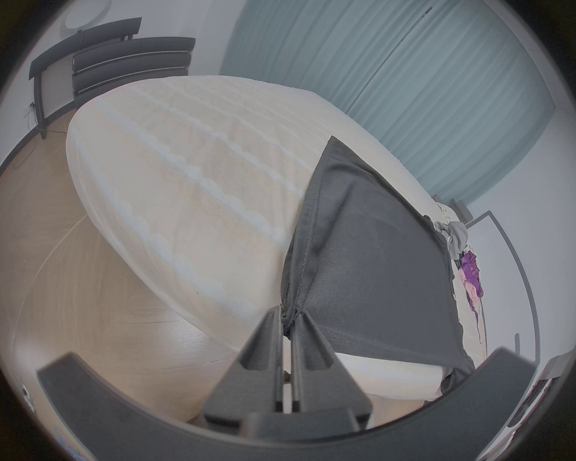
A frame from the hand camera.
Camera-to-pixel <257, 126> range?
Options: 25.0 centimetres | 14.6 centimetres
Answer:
25.0 centimetres
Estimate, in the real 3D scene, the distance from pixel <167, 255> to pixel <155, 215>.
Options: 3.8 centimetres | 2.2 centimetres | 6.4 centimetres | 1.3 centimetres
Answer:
3.8 centimetres
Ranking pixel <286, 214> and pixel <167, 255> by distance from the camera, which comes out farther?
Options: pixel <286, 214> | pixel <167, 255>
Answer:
pixel <286, 214>
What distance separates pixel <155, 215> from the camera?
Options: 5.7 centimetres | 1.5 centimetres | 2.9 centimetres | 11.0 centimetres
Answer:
11.0 centimetres
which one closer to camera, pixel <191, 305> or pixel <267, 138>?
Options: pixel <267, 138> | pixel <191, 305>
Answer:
pixel <191, 305>
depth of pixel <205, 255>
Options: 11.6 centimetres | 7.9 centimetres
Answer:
11.6 centimetres
